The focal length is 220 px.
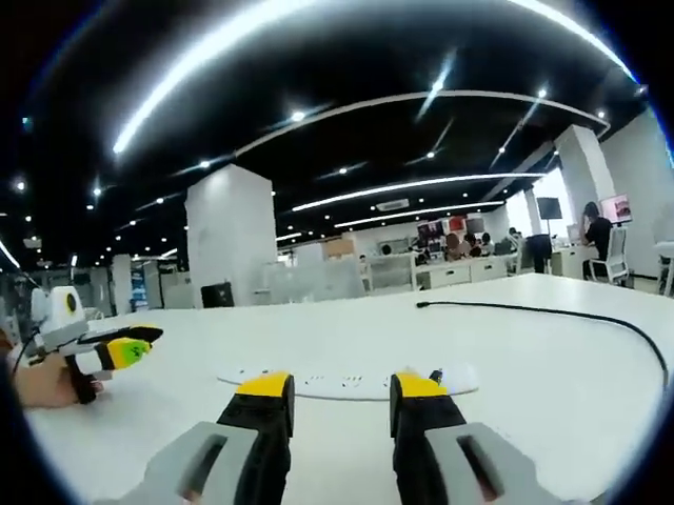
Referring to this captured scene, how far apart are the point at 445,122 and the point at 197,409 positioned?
4044mm

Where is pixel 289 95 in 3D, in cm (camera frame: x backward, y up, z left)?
(-198.3, 202.9, 60.7)

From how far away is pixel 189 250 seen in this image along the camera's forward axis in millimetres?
2763

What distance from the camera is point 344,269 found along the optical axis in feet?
3.52

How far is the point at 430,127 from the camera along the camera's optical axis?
2.91 meters

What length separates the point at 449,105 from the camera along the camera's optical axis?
236.9cm

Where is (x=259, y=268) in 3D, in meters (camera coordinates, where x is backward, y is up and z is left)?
(-2.999, -0.014, 1.144)

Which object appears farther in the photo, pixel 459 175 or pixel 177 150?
pixel 459 175

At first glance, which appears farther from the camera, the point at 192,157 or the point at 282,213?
the point at 282,213

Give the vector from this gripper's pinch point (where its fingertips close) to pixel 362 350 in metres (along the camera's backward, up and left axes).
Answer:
(-0.134, -0.047, -0.016)

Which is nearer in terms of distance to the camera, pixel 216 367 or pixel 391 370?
pixel 391 370

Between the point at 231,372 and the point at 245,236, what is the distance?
287.2cm

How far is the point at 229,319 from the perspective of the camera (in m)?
0.60

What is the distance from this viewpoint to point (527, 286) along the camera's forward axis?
337mm

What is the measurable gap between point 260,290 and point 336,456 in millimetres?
2987

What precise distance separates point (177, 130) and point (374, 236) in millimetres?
4572

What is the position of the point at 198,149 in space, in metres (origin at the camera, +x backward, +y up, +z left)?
(-2.423, 1.722, 2.074)

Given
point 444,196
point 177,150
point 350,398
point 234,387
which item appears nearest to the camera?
point 350,398

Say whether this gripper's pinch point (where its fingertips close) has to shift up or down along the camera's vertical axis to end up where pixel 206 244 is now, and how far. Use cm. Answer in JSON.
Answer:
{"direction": "up", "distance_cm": 37.3}

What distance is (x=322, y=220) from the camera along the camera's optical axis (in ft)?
17.02

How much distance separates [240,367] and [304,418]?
147 mm

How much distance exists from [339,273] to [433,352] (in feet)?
2.83

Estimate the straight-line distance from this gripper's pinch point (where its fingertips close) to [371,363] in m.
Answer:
0.11

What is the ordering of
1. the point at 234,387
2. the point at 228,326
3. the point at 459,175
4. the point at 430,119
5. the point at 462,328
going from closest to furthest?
the point at 234,387 → the point at 462,328 → the point at 228,326 → the point at 430,119 → the point at 459,175

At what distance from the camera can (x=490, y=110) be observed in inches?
89.46

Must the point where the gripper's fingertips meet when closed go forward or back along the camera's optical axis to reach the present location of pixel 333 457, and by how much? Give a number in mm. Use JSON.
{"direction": "back", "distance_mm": 28}

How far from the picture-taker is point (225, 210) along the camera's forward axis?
2534 mm
